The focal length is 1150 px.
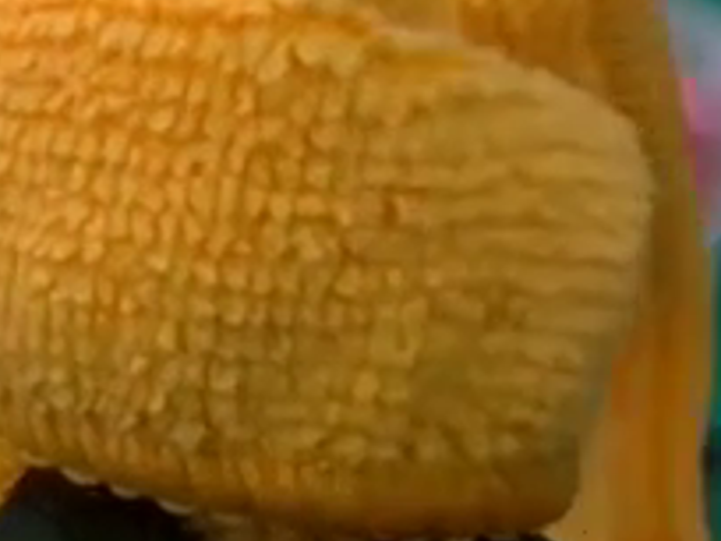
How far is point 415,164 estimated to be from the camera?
75 mm

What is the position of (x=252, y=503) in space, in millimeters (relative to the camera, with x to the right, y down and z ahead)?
(-7, 15, 75)

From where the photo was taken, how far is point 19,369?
0.249 feet

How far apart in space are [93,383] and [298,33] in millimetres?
26

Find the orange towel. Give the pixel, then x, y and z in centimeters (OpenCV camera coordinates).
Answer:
(224, 532), at (-0.9, 1.7, 7.7)

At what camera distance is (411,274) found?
76 mm

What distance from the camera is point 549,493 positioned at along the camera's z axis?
0.08m

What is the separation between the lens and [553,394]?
0.259ft

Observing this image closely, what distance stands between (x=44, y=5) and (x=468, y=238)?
1.27 inches

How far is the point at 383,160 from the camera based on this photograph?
0.07m

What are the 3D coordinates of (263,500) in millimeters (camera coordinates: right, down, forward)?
(-6, 15, 75)

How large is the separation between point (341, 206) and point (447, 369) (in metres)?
0.01

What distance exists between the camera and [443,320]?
0.08 m

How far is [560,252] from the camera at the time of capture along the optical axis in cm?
7.9
